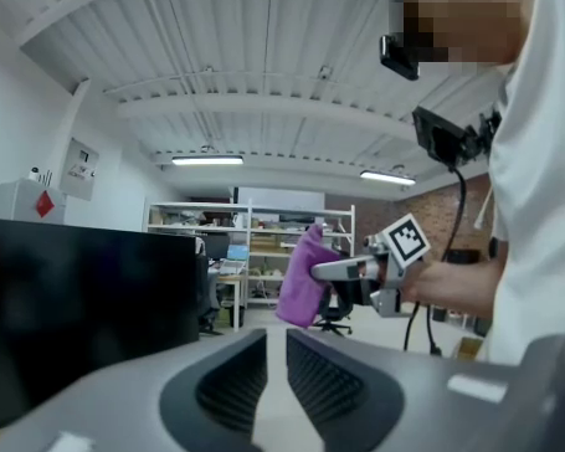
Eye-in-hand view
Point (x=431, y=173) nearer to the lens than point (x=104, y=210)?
no
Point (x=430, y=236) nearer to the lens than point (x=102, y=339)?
no
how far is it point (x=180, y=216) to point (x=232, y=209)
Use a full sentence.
The segment joining point (x=180, y=216) and point (x=232, y=209) has a length of 1.18 m.
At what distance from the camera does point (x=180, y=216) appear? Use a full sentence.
The picture puts point (x=180, y=216) at a depth of 3.38 m.
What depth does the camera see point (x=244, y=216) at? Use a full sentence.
The camera sees point (x=244, y=216) at a depth of 3.25 m.
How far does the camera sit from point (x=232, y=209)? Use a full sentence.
Looking through the camera, point (x=232, y=209) is about 3.12 m away.
